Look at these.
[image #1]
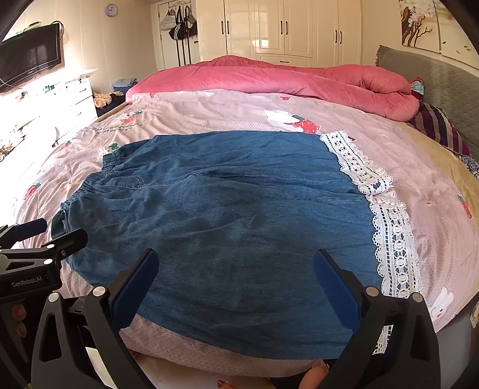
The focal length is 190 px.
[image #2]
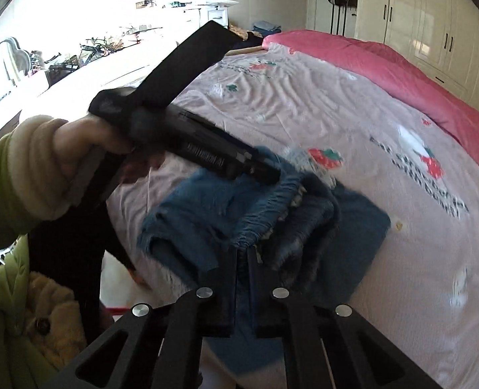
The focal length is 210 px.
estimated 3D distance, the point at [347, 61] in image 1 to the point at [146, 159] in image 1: 304 centimeters.
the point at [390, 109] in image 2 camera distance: 41 centimeters.
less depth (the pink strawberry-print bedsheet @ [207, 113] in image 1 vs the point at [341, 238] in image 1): The point at [341, 238] in image 1.
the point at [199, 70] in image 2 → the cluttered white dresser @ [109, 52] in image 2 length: 149 centimeters.
